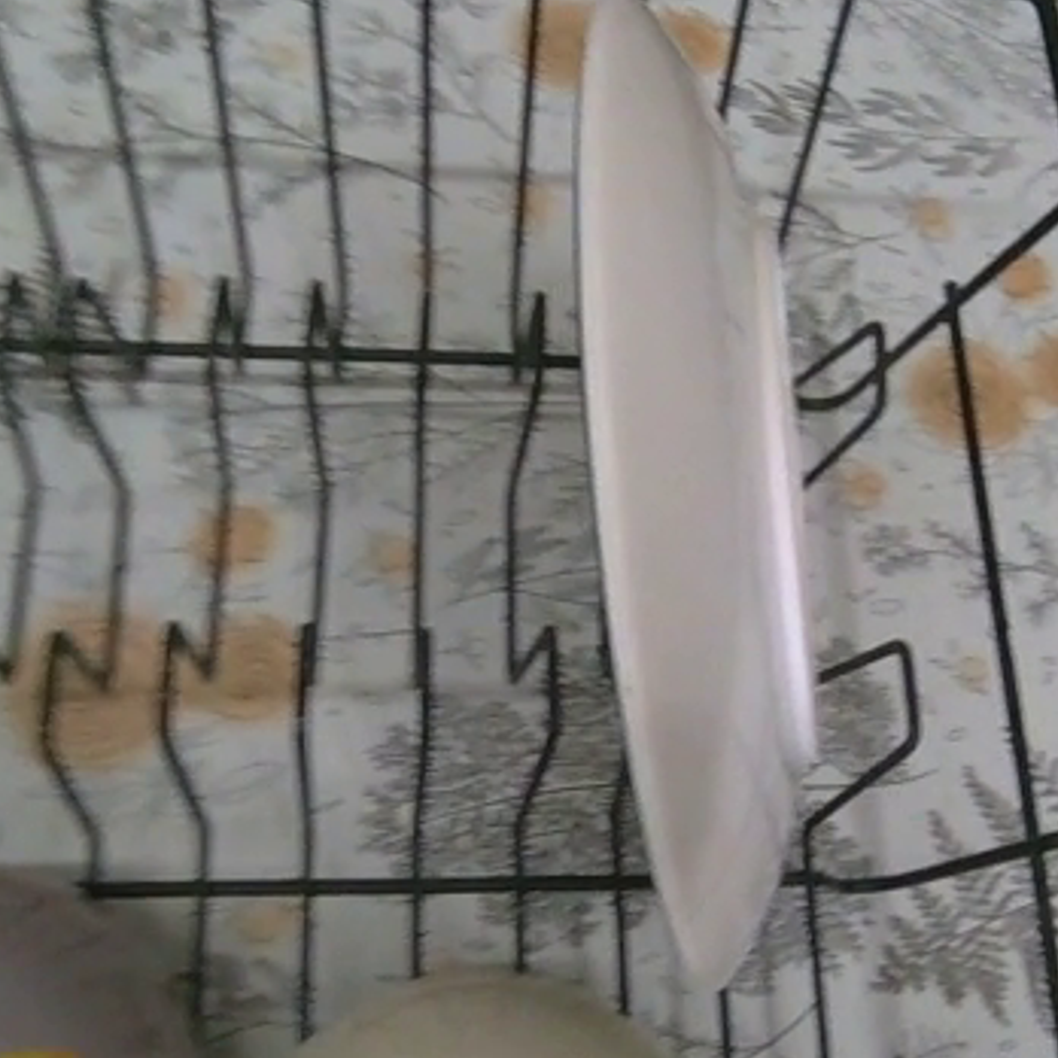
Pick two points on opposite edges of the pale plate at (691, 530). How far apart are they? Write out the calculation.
True span ~ 16.7 cm
Edges: (648, 9), (747, 946)
Apparent span = sqrt((747 - 648)**2 + (946 - 9)**2) = 942 px
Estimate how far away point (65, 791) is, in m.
0.31
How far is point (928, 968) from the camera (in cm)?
33.0
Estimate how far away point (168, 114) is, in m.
0.37
